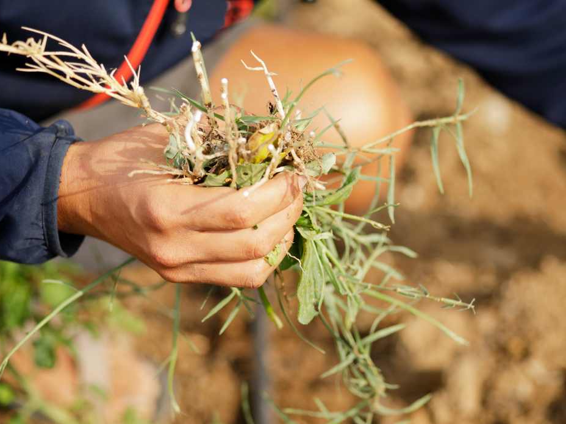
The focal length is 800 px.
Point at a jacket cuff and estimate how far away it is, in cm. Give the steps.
Location: (51, 195)
Edges: (58, 254), (59, 120)
Apparent size = sqrt((59 - 58)**2 + (254 - 120)**2) = 134 px
Real size ~ 9.7 cm
Distance = focal length * real size / apparent size = 800 * 9.7 / 134 = 57.9 cm
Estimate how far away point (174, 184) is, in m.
0.505
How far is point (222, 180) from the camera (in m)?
0.498
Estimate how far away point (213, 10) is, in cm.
80.0
